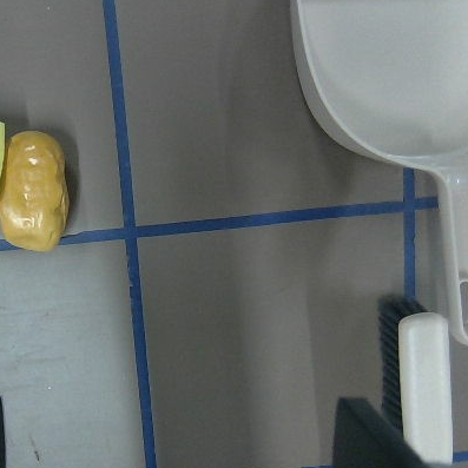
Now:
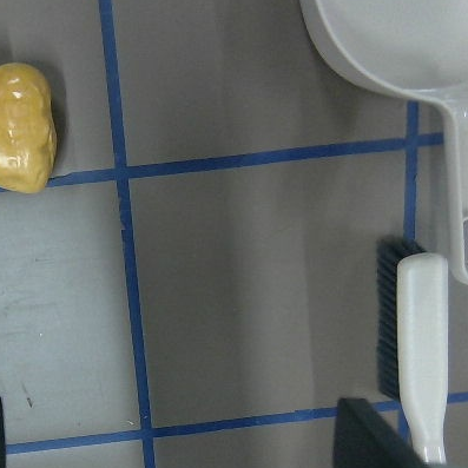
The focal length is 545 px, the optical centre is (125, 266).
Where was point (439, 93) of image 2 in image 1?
[432, 160]
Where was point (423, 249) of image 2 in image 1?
[424, 308]
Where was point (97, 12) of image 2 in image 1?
[108, 84]
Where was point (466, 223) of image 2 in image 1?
[462, 285]
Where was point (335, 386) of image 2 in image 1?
hidden
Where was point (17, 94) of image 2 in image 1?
[32, 160]
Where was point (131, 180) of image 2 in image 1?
[139, 239]
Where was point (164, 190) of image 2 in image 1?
[171, 249]
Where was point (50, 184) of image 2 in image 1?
[61, 242]
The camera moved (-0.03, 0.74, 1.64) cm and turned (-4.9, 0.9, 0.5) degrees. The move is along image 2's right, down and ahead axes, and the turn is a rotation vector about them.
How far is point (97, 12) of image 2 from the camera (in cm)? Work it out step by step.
Same point in image 1: (108, 84)
Lens distortion: small
Corrected for the turn = (108, 84) rotated by (4.9, -0.9, -0.5) degrees = (97, 31)
Shift in y = 31 - 12 = 19 px
Pixels from centre = 31 - 266 = -235 px
Depth = (focal length * move down - pixels from centre * move ahead) / shift = (545 * 0.74 - (-235) * 1.64) / 19 = (403.3 - (-385.4)) / 19 = 788.7 / 19 = 41.5 cm
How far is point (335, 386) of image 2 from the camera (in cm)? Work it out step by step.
Same point in image 1: hidden, so can't triangulate
Depth by eye ≈ 48.2 cm
